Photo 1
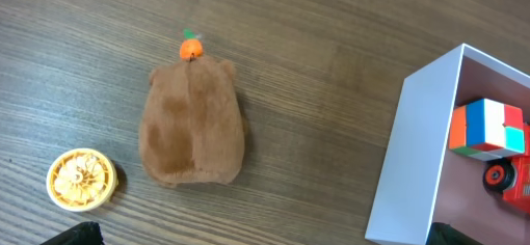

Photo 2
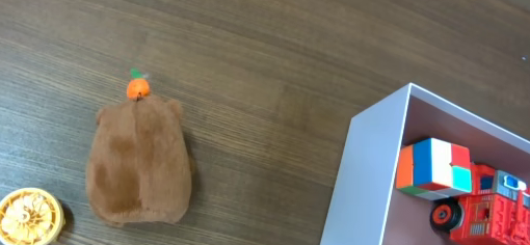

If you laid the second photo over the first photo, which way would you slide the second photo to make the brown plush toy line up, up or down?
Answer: up
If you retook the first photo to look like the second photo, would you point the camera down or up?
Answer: up
